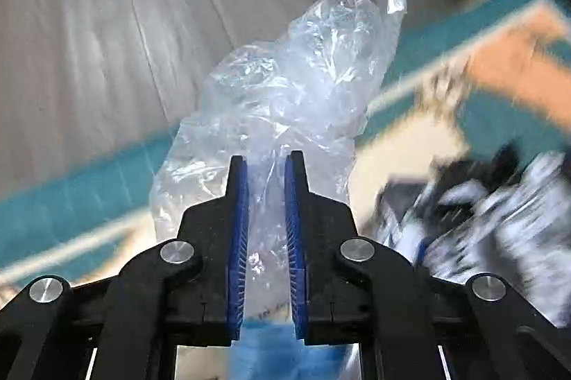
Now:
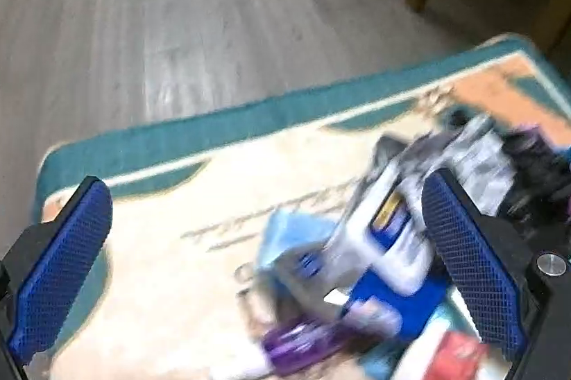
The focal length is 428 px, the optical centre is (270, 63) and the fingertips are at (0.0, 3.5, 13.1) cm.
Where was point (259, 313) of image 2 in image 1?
out of view
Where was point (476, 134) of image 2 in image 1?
[539, 188]
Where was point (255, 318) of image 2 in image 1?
out of view
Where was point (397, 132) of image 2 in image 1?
[407, 170]
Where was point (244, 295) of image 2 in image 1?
out of view
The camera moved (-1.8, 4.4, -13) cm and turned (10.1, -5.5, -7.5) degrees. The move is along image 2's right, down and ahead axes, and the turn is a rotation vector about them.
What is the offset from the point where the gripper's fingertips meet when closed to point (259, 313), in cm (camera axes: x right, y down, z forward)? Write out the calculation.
Match in image 1: out of view, so can't triangulate
Depth: about 25.4 cm
Right of the camera: about -0.7 cm
Down from the camera: about 17.0 cm
From the fingertips = (right, down, depth) - fingertips = (-0.7, 17.0, 25.4) - (0.0, 3.5, 13.1) = (-0.7, 13.5, 12.3) cm
Between the fingers? no
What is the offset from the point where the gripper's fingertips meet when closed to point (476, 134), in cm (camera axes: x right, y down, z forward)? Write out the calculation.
Match in image 1: (539, 188)
Lens distortion: too large to triangulate
Depth: about 24.8 cm
Right of the camera: about 13.2 cm
Down from the camera: about 4.6 cm
From the fingertips = (right, down, depth) - fingertips = (13.2, 4.6, 24.8) - (0.0, 3.5, 13.1) = (13.2, 1.1, 11.7) cm
Between the fingers? no
